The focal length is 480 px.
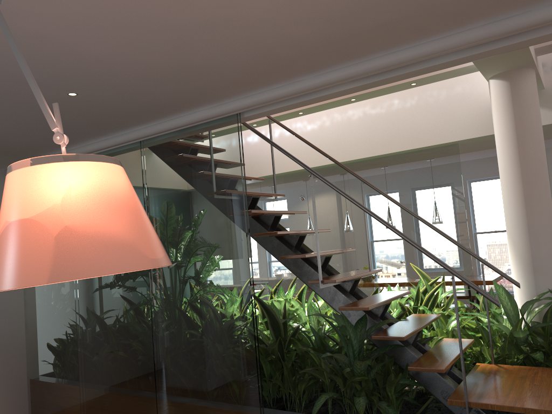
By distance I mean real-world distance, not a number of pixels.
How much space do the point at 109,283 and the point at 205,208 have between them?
1156 mm

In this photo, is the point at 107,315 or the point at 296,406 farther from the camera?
the point at 107,315

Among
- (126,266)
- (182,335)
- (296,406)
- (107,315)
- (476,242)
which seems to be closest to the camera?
(126,266)

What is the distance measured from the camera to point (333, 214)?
542cm

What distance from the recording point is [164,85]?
8.59 feet

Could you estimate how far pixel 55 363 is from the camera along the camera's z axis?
4.18 meters

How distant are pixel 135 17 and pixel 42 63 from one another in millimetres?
643

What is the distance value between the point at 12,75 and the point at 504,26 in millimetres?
2296

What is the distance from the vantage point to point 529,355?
3141mm

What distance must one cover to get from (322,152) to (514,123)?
1435 mm

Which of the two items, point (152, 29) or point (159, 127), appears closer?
point (152, 29)

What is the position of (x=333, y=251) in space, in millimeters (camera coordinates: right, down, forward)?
(411, 315, 3389)

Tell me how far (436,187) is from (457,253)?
675 mm

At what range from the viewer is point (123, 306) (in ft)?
11.9

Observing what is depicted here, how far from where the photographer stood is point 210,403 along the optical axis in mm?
3142

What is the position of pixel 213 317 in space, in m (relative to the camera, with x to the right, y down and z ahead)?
(-0.41, 0.72, 3.14)

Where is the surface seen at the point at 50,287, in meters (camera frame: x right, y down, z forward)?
(-2.00, 0.72, 4.25)

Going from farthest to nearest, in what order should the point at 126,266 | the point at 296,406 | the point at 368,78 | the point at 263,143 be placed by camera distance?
the point at 263,143
the point at 296,406
the point at 368,78
the point at 126,266

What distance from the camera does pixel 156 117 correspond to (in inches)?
127

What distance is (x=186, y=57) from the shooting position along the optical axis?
2.27 m

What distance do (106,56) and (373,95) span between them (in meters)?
2.75

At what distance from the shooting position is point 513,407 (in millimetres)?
2374

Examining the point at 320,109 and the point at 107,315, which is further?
the point at 320,109
